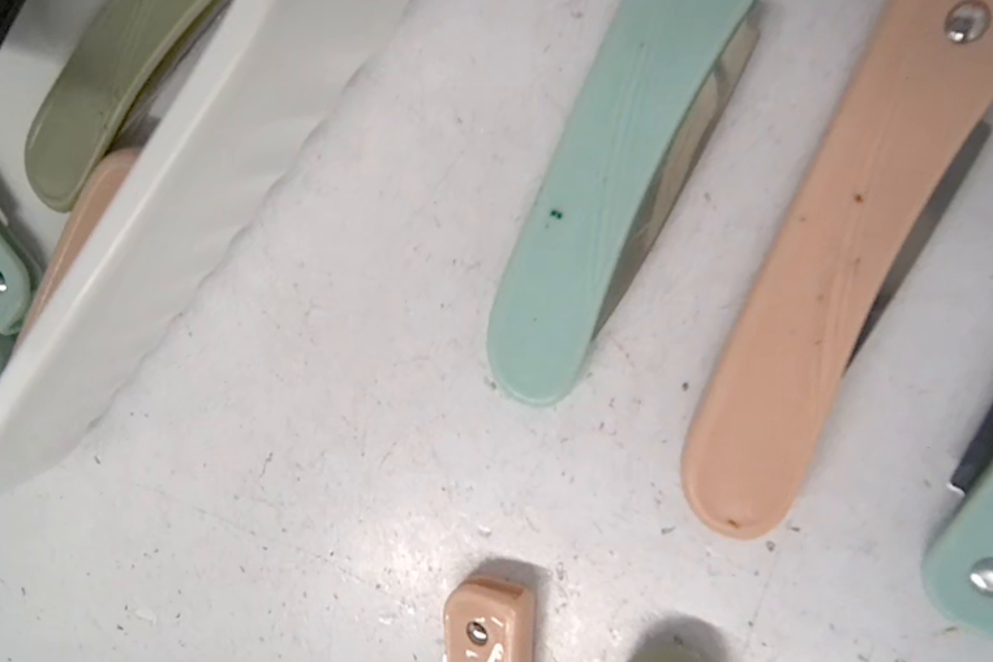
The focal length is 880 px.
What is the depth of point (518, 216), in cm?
18.4
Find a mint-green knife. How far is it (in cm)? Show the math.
Location: (673, 51)
Endpoints: (576, 101), (696, 153)
Size in pixels = sqrt((696 - 576)**2 + (153 - 101)**2) = 131 px
Physical size ~ 2.4 cm
Depth = focal length * physical size / size in pixels = 880 * 2.4 / 131 = 16.1 cm
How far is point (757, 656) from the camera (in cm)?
18.4
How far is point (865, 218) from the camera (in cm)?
14.5
